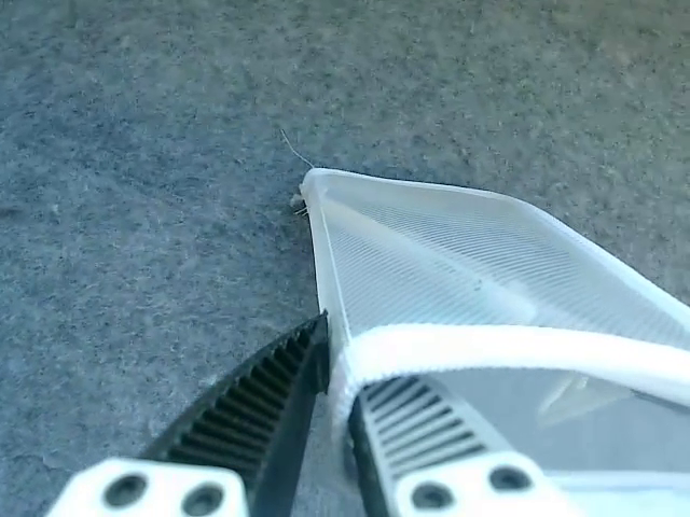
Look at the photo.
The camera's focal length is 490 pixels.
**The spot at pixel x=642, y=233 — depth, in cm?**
31.0 centimeters

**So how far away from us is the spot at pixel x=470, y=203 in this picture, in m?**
0.287 meters

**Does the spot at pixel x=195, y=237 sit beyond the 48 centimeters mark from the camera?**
no

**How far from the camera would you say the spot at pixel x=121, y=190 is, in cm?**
28.1 centimeters

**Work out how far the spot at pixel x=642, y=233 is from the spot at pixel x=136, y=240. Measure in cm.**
30.8 centimeters

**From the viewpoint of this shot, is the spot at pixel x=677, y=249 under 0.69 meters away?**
yes

